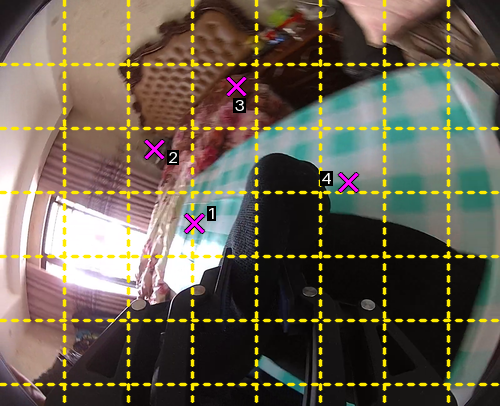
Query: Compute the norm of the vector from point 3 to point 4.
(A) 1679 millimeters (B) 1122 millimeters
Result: B
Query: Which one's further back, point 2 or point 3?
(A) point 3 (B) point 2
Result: B
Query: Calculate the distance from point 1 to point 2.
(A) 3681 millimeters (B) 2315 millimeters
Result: B
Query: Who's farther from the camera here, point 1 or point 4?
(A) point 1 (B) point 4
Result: A
